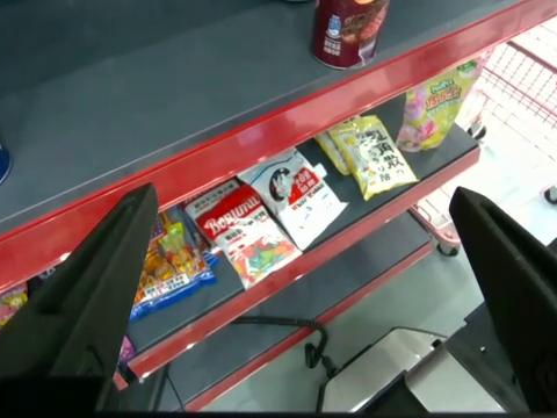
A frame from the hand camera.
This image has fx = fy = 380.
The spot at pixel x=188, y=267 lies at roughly 25.9 inches from the camera.
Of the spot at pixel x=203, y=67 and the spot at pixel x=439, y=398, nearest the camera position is the spot at pixel x=439, y=398.
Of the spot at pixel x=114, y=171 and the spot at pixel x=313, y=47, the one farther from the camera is the spot at pixel x=313, y=47.
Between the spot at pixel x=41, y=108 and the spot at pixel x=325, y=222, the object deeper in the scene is the spot at pixel x=325, y=222.
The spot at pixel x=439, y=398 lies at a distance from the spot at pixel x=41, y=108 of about 16.2 inches.
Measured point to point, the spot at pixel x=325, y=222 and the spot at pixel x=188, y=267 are 10.7 inches apart.
